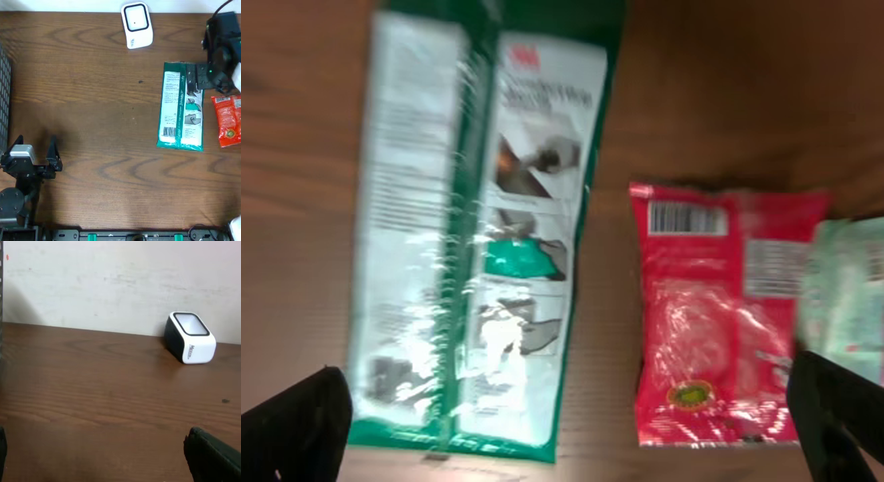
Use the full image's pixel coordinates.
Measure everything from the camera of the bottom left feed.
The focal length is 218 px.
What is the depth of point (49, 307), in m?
0.578
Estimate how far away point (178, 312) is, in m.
0.542
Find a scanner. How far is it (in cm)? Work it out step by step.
Location: (191, 338)
Edges: (168, 318), (210, 360)
Size in the image = √((210 − 168)² + (360 − 318)²) = 59 px
True size ≈ 13.9 cm
Distance = focal length × true size ÷ size in the image = 218 × 13.9 ÷ 59 = 51.4 cm
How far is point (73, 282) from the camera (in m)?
0.546
